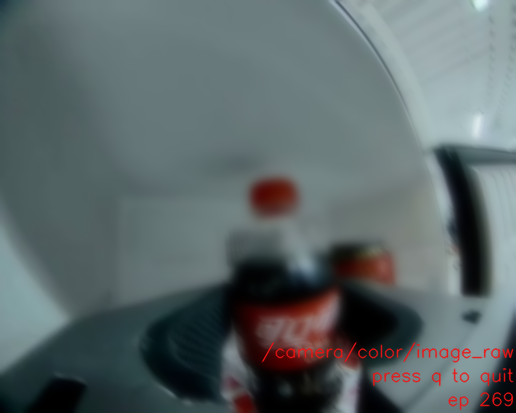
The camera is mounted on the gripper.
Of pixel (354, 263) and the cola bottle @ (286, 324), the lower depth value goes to the cola bottle @ (286, 324).
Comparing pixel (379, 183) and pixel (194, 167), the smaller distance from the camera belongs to pixel (194, 167).
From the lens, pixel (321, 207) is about 28.1 centimetres away.
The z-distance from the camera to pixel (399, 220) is 18.7 centimetres.
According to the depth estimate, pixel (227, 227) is 20.1 centimetres from the camera.
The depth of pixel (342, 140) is 9.3 centimetres.
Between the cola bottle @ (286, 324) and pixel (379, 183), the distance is 21.5 centimetres.
